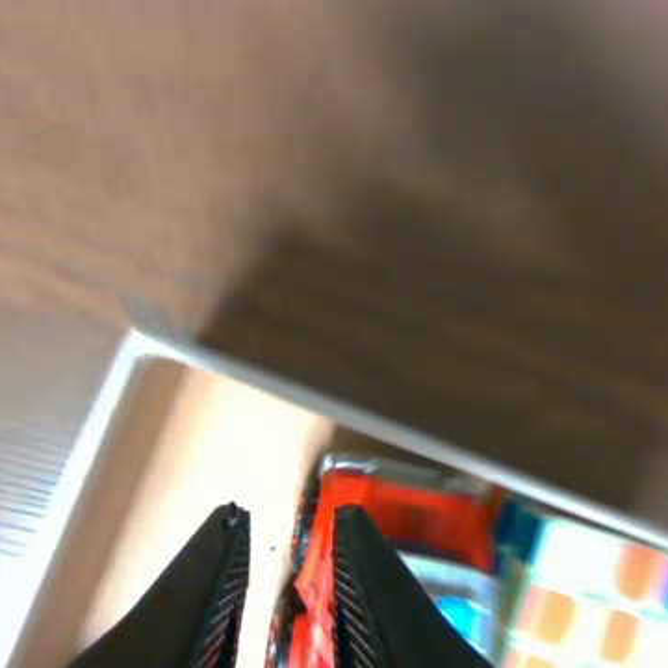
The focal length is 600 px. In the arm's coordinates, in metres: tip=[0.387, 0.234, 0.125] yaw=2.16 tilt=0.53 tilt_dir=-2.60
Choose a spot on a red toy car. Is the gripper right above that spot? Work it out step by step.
Red toy car: pixel (431, 509)
Spot straight below the gripper: (278, 459)
Gap right in the picture ~ 0.048 m
Gap up in the picture ~ -0.011 m
Picture right, in the arm's axes = (cos(yaw), sin(yaw)) = (cos(2.16), sin(2.16)) = (-0.556, 0.831)
Picture up, in the arm's axes = (-sin(yaw), cos(yaw)) = (-0.831, -0.556)
Move = gap right * picture right + gap up * picture up = 0.048 * (-0.556, 0.831) + (-0.011) * (-0.831, -0.556) = (-0.018, 0.046) m
Goal = tip + move = (0.387, 0.234) + (-0.018, 0.046) = (0.369, 0.280) m
Distance to move = sqrt((-0.018)**2 + 0.046**2) = 0.049 m
Lined up (within 0.02 m)? 0.049 >= 0.02, so no
